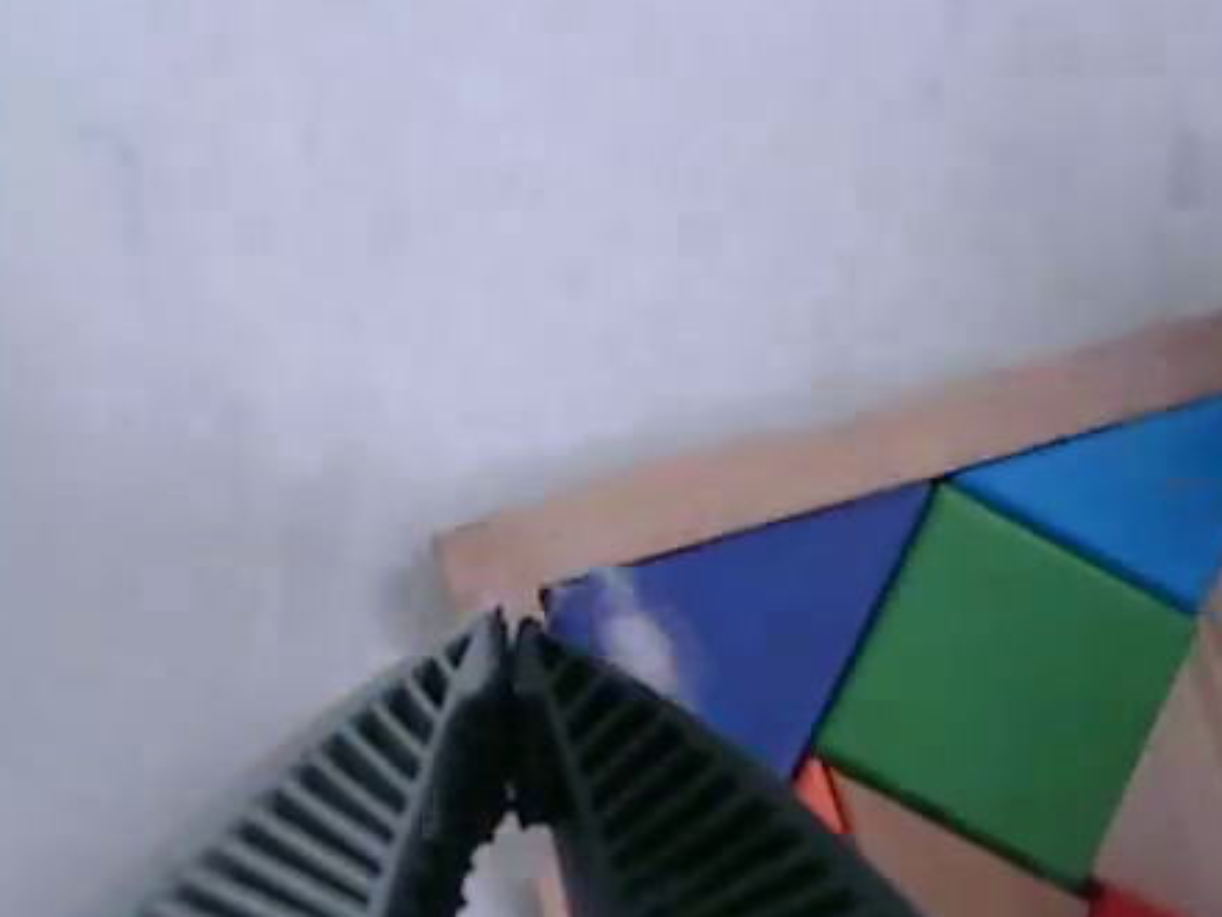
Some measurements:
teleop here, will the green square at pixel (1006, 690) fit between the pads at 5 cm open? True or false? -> True.
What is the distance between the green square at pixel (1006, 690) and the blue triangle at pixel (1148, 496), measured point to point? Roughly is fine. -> 3 cm.
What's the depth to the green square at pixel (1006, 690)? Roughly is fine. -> 14 cm.
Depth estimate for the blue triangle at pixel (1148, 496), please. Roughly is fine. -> 14 cm.
